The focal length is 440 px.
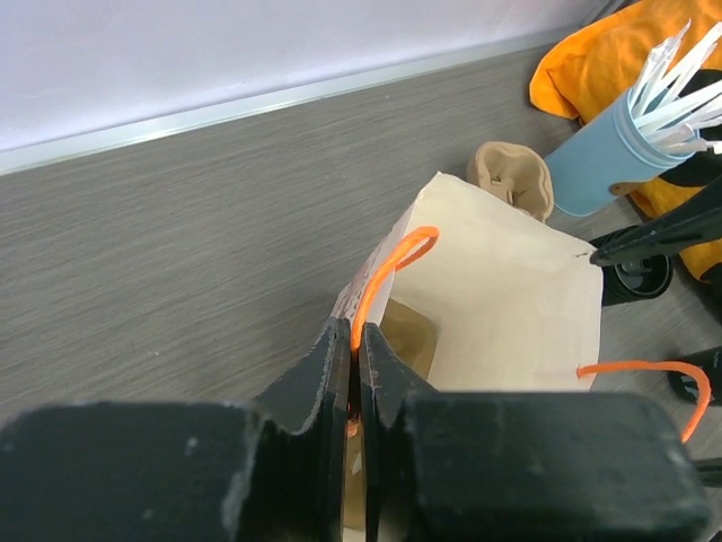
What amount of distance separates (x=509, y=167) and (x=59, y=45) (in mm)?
496

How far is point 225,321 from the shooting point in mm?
455

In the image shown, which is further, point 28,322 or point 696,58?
point 696,58

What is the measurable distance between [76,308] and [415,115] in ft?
1.536

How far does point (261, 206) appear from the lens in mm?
504

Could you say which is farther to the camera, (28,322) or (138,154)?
(138,154)

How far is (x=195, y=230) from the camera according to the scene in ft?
1.557

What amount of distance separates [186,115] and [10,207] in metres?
0.204

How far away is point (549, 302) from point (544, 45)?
642 mm

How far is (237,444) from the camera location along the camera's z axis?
0.032m

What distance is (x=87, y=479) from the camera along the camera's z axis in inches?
1.19

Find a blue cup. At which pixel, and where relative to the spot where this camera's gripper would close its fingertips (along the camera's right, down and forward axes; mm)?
(609, 158), offset (303, -157, 383)

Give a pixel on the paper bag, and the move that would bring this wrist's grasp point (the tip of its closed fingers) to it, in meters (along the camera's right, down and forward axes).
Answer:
[508, 306], offset (0.106, 0.005, 0.162)

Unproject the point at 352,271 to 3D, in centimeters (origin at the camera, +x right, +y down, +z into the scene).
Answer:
(-1.1, -0.2, 51.0)

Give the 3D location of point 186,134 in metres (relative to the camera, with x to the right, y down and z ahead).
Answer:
(-0.201, -0.159, 0.506)

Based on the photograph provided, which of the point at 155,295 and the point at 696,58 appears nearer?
the point at 155,295

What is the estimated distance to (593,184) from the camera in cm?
57.0

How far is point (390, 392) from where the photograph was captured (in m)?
0.084

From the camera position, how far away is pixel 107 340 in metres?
0.418
